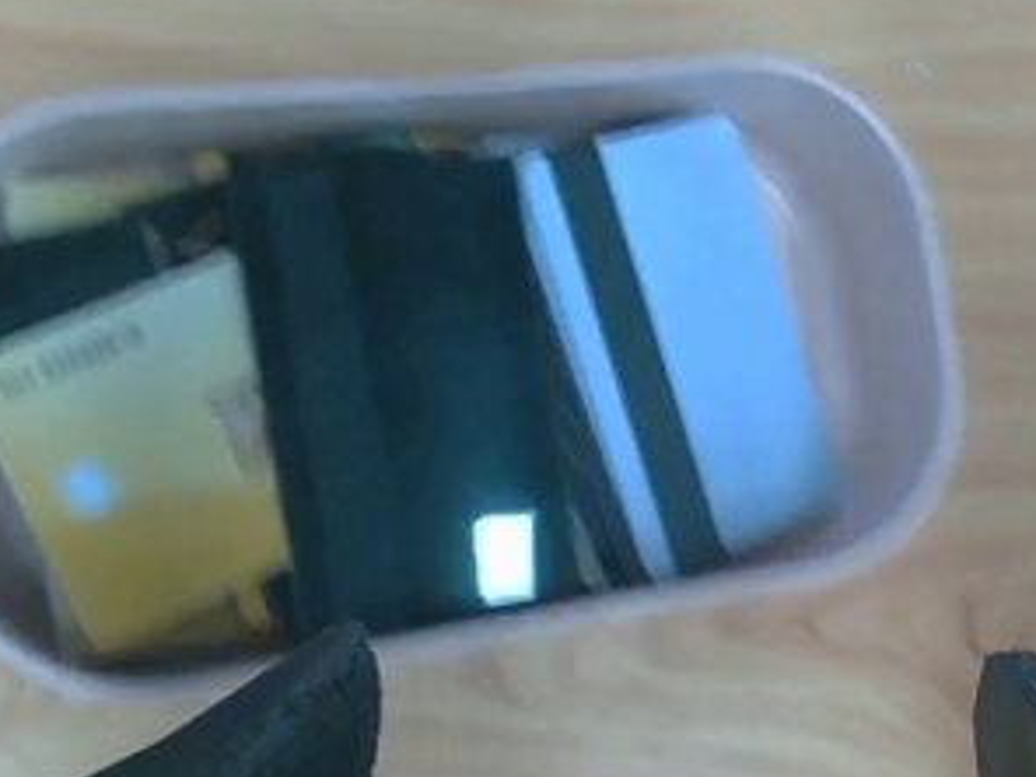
Would the horizontal pixel coordinate of the centre be larger than that of the tray at (x=915, y=351)?
no
To grab the white-grey card at (x=698, y=334) from the side while staying clear of the black card at (x=400, y=386), approach from its left or right side, camera's view?
right
Hauling the white-grey card at (x=698, y=334) over to the gold card at (x=127, y=456), which side of the white-grey card at (x=698, y=334) is the leading side, right or left?
left
